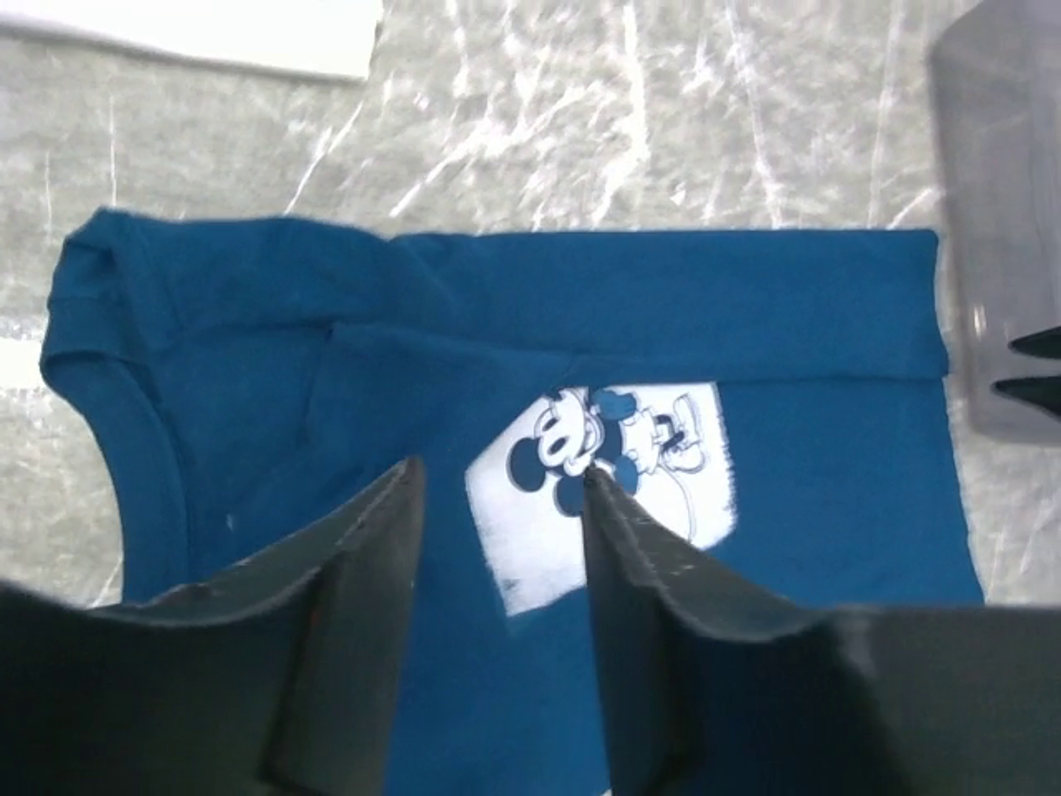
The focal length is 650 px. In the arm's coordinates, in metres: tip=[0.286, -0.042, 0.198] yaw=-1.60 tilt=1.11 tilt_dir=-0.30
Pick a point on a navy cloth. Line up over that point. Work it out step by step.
Navy cloth: at (252, 365)
Going straight down, the gripper lands at: (335, 489)
Gap right in the picture ≈ -0.042 m
Gap up in the picture ≈ 0.053 m
Picture right, in the arm's axes = (cos(yaw), sin(yaw)) = (cos(-1.60), sin(-1.60)) = (-0.029, -1.000)
Picture up, in the arm's axes = (-sin(yaw), cos(yaw)) = (1.000, -0.029)
Move = gap right × picture right + gap up × picture up = -0.042 × (-0.029, -1.000) + 0.053 × (1.000, -0.029) = (0.054, 0.040) m
Goal = tip + move = (0.286, -0.042) + (0.054, 0.040) = (0.340, -0.002) m
Distance to move = √(0.054² + 0.040²) = 0.067 m
Lined up already (within 0.02 m)? 0.067 ≥ 0.02, so no
